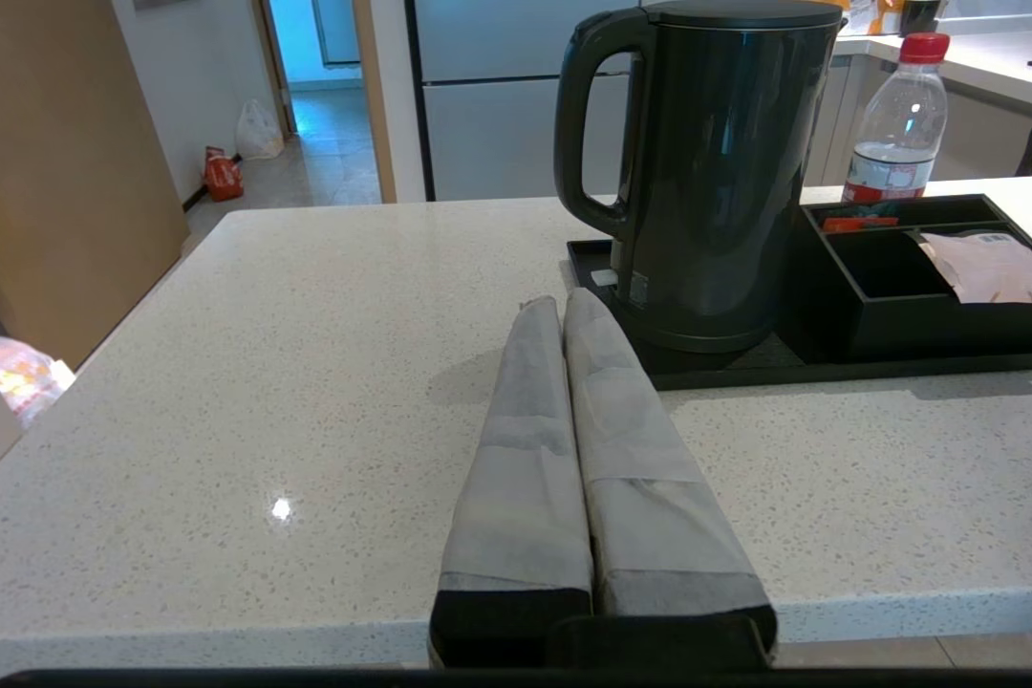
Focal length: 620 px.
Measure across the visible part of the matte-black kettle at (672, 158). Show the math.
Physical span ≈ 18.3 cm
Edges: (555, 132), (800, 187)
Span in the image = √((800 - 555)² + (187 - 132)²) = 251 px
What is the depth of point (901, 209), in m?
0.53
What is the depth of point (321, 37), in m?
5.30
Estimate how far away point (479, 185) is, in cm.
201.9
